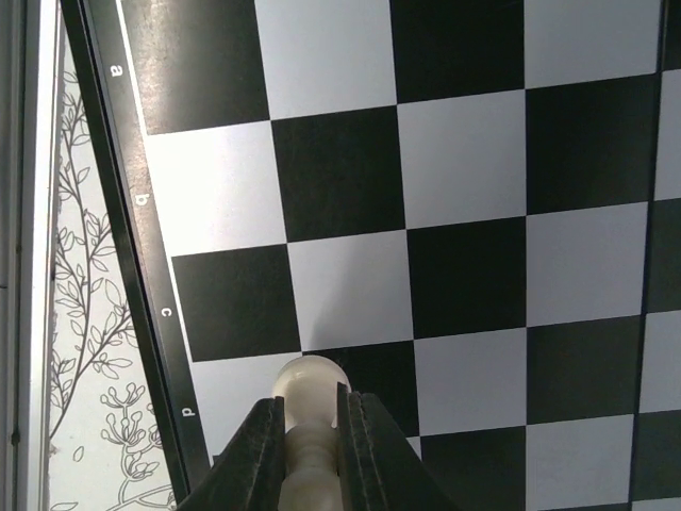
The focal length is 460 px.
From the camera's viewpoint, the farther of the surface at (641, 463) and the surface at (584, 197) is the surface at (641, 463).
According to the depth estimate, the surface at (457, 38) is 111 millimeters from the camera.
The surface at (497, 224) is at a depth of 123 millimeters.
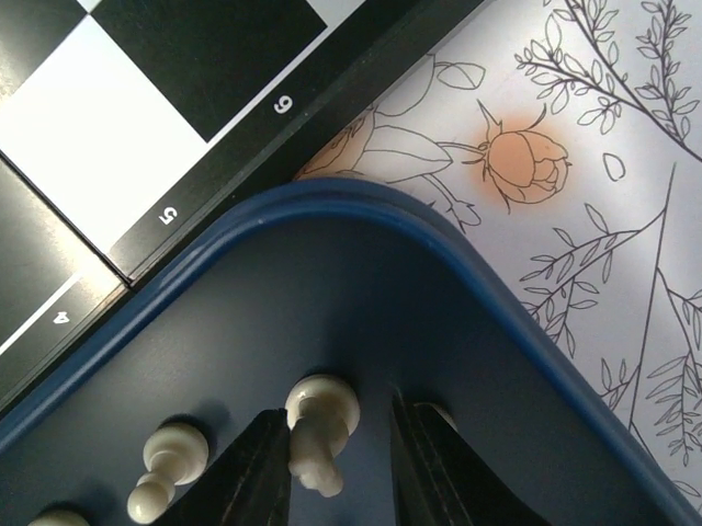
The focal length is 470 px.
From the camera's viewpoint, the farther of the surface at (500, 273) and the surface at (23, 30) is the surface at (500, 273).
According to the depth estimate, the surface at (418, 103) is 105 millimeters from the camera.
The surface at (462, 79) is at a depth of 104 millimeters.
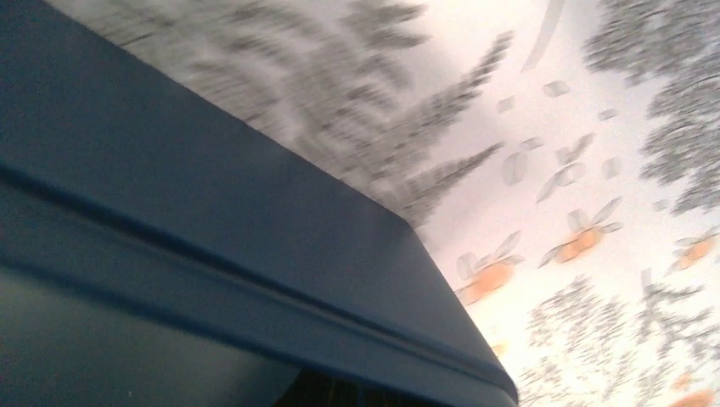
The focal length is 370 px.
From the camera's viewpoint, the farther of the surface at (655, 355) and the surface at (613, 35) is the surface at (655, 355).
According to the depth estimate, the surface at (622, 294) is 153 millimeters from the camera.
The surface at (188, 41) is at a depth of 72 millimeters.
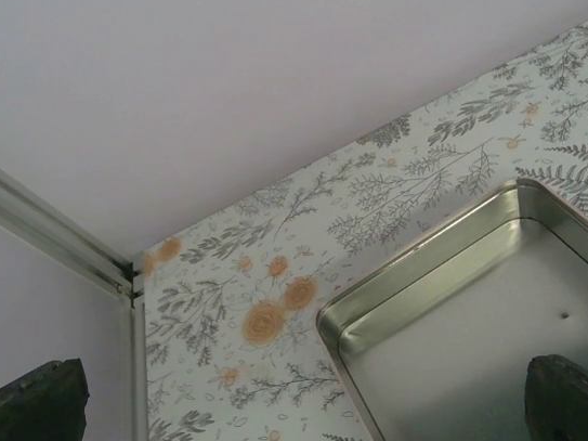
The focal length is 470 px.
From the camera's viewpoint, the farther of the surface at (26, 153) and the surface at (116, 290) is the surface at (116, 290).
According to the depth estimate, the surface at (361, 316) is 359 millimeters from the camera.
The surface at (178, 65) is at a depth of 396 millimeters.
